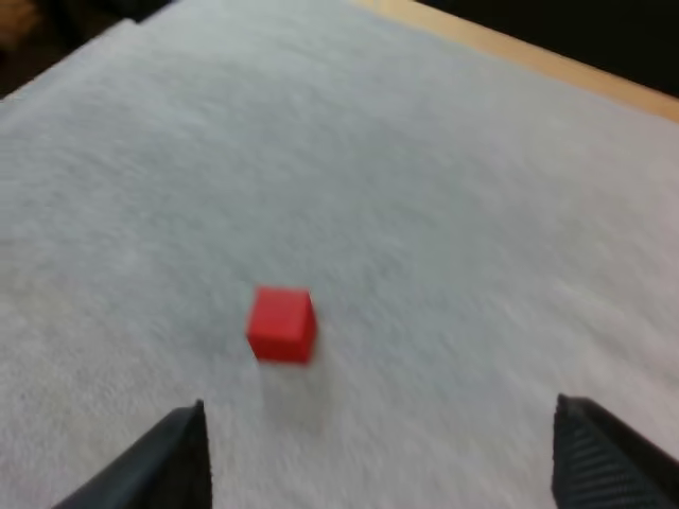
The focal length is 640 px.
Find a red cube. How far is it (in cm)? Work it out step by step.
Position in the image: (283, 326)
Edge pixels: (279, 361), (284, 288)
Size in the image = sqrt((284 - 279)^2 + (361 - 288)^2) = 73 px
Real size ≈ 5.3 cm
Distance = focal length * real size / size in the image = 640 * 5.3 / 73 = 46.5 cm
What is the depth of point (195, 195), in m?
0.58
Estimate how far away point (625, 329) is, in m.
0.46
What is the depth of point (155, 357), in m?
0.48
